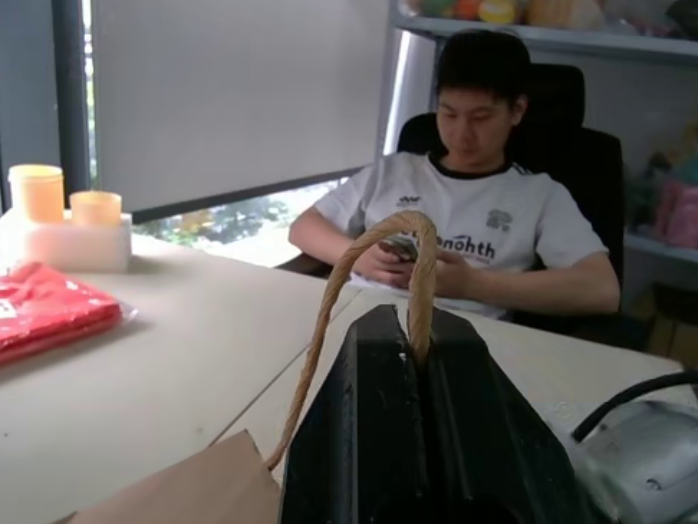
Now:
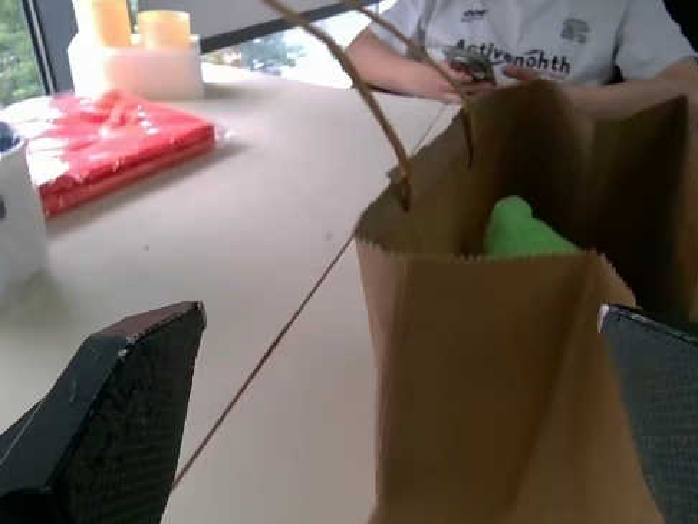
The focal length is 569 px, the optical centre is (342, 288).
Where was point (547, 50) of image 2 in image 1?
[474, 237]
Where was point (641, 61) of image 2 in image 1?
[558, 251]
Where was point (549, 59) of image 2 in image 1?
[475, 244]
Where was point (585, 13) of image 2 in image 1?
[508, 207]
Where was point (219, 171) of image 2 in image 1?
[113, 350]
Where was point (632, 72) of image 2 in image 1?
[551, 261]
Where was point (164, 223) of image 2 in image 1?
[35, 407]
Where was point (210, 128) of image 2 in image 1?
[115, 306]
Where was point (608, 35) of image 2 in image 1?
[528, 227]
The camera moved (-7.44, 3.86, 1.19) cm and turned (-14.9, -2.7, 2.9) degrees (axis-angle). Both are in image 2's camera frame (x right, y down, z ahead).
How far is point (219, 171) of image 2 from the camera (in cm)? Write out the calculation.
In image 1: (113, 350)
Lens distortion: small
Without the rotation = (113, 350) rotated by (14.9, 2.7, -2.9) degrees = (143, 212)
Parallax in x = 143 − 219 = -76 px
Pixels from centre = 143 − 342 = -199 px
Depth = (focal length × move right − pixels from centre × move ahead) / parallax = (569 × (-7.44) − (-199) × 1.19) / (-76) = (-4233.36 − (-236.81)) / (-76) = -3996.55 / (-76) = 52.6 cm
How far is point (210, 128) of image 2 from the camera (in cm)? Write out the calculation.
In image 1: (115, 306)
Lens distortion: small
Without the rotation = (115, 306) rotated by (14.9, 2.7, -2.9) degrees = (138, 168)
Parallax in x = 138 − 210 = -72 px
Pixels from centre = 138 − 342 = -204 px
Depth = (focal length × move right − pixels from centre × move ahead) / parallax = (569 × (-7.44) − (-204) × 1.19) / (-72) = (-4233.36 − (-242.76)) / (-72) = -3990.6 / (-72) = 55.4 cm
